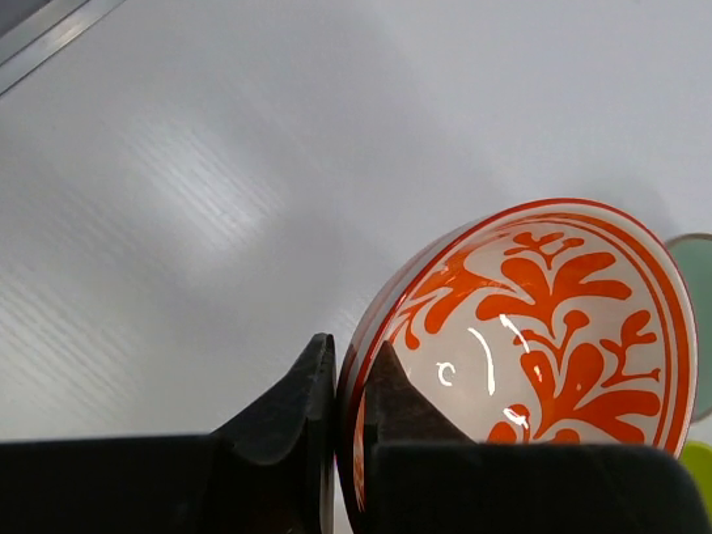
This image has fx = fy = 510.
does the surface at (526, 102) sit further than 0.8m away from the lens no
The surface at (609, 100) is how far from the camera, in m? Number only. 0.346
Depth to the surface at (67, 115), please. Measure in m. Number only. 0.248
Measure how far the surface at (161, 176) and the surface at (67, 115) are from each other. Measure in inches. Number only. 1.9
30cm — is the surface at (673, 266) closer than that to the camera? yes
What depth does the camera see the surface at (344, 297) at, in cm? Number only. 29.6
